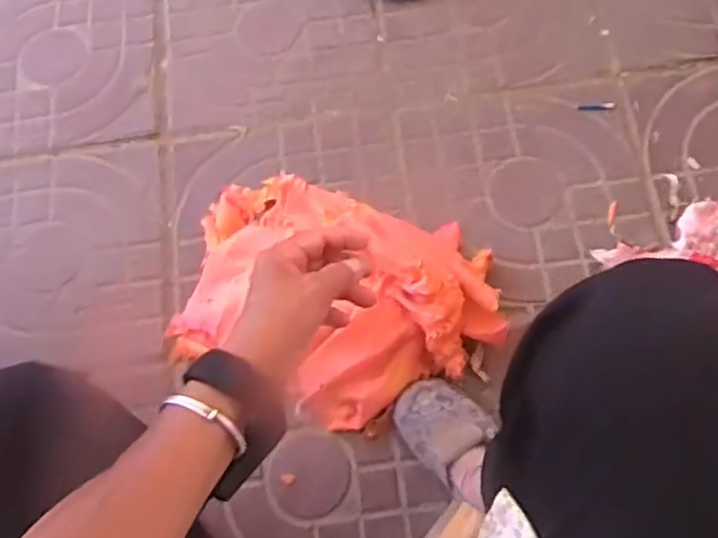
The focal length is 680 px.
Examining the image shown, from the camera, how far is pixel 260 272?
45.3cm

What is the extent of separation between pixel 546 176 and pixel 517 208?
0.204 feet

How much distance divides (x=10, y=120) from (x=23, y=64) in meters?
0.092

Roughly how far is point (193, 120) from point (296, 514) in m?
0.548

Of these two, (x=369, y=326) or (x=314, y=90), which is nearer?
(x=369, y=326)

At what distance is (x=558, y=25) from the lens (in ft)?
3.172

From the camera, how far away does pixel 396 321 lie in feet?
2.459

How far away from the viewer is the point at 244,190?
2.899ft

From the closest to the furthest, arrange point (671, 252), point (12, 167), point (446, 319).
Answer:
point (446, 319), point (671, 252), point (12, 167)

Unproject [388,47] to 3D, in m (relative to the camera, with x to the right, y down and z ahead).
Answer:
(0.043, -0.318, 0.972)

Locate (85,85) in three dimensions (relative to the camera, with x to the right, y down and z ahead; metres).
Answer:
(-0.394, -0.264, 0.978)

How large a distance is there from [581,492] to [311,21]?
0.787m

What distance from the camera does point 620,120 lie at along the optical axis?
35.95 inches

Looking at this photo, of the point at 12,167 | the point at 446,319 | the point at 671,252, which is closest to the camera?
the point at 446,319

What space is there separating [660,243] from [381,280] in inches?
14.32

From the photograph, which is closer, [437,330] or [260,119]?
[437,330]

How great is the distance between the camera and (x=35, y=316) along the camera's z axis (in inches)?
33.65

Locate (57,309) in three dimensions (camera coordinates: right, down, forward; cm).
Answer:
(-38.0, 5.1, 85.7)

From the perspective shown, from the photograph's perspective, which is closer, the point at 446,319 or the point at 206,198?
the point at 446,319

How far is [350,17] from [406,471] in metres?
0.638

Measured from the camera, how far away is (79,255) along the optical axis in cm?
88.0

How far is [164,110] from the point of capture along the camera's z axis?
3.163 feet

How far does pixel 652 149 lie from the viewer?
0.899m
